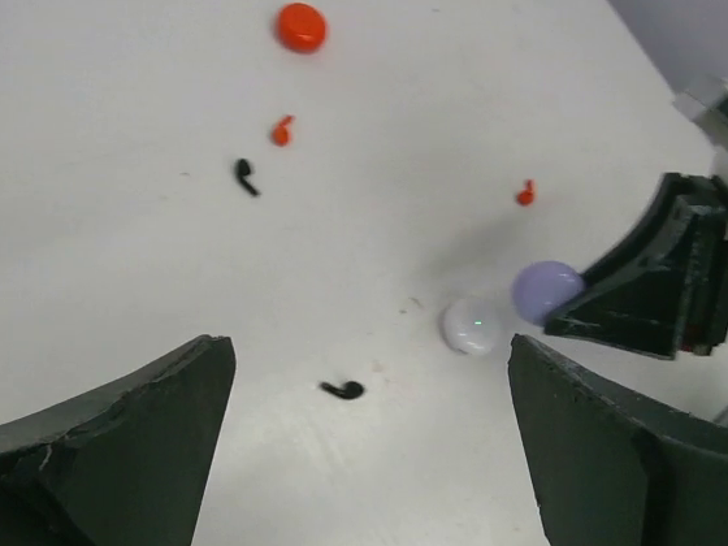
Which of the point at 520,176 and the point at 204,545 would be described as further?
the point at 520,176

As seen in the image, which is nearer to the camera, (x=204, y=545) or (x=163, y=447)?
(x=163, y=447)

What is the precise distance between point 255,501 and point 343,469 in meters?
0.065

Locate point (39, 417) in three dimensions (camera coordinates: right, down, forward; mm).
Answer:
(-55, 25, 86)

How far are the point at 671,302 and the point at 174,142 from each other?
37.8cm

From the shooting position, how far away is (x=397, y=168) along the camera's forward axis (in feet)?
1.565

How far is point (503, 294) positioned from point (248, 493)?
27.2 centimetres

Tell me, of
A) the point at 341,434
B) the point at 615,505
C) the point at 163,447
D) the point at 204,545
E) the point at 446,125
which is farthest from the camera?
the point at 446,125

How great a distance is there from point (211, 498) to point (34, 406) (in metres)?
0.127

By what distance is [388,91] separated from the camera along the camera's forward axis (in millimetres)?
507

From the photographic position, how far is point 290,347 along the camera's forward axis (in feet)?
1.266

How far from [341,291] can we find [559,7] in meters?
0.502

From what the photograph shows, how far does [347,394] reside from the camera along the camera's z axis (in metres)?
0.383

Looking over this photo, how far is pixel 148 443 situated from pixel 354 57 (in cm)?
48.2

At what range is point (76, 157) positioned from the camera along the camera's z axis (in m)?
0.387

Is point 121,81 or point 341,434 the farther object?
point 121,81

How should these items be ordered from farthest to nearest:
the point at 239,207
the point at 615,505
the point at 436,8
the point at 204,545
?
the point at 436,8 > the point at 239,207 > the point at 204,545 > the point at 615,505

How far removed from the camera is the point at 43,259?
1.162 ft

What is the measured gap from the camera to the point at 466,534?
14.80 inches

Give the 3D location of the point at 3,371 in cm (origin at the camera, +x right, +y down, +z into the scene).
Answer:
(-23.1, 6.3, 32.2)

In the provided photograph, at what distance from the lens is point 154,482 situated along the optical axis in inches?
3.90

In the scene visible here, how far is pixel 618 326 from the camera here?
32.4 cm

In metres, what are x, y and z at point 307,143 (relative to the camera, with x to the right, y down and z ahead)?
(-0.050, -0.115, 0.456)
